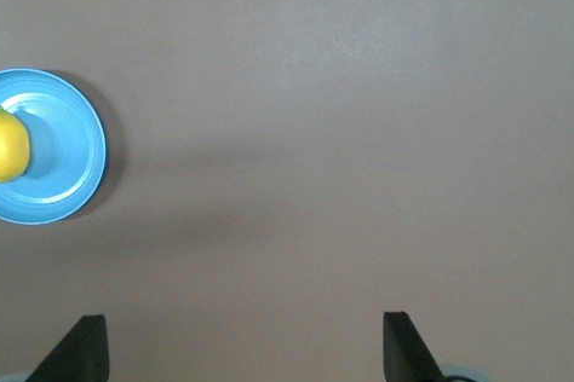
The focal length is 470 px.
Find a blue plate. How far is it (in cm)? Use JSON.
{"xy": [61, 178], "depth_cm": 60.6}
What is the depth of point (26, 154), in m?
0.572
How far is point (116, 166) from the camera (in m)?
0.613
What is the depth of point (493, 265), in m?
0.636
